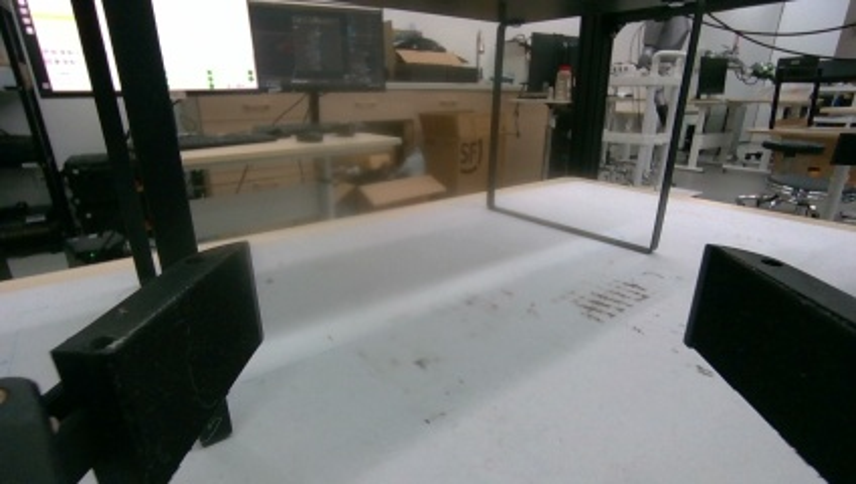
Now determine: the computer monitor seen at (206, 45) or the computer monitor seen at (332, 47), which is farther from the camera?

computer monitor seen at (332, 47)

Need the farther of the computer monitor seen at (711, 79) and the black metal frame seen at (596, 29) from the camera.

computer monitor

